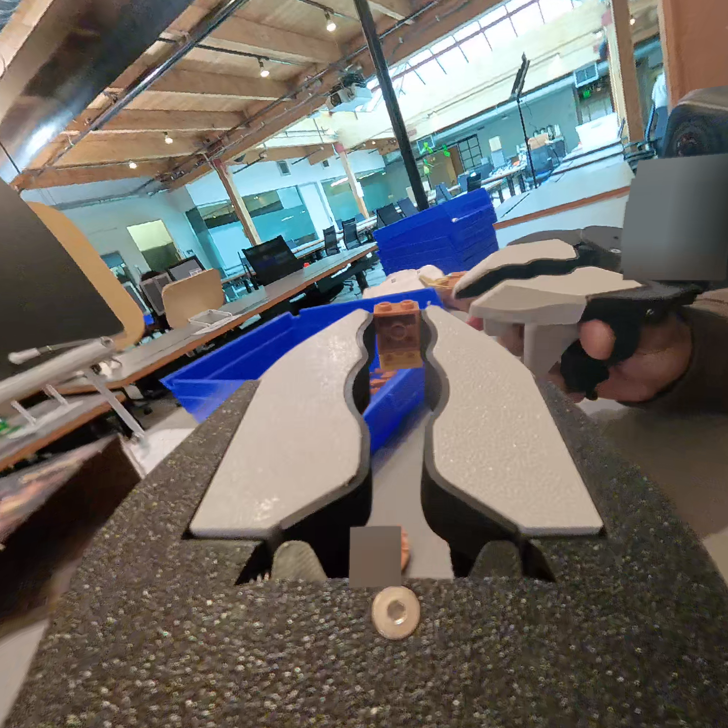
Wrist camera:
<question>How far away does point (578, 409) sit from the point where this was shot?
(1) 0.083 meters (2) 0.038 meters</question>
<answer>1</answer>
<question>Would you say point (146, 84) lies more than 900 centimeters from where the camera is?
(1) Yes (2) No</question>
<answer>2</answer>
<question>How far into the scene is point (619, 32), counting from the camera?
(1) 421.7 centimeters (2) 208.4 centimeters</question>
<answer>1</answer>
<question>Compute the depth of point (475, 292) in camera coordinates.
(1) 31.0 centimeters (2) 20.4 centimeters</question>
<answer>2</answer>
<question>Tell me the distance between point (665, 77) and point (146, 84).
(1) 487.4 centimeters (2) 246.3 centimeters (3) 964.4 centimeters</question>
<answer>1</answer>
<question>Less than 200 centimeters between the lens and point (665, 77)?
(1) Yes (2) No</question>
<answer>1</answer>
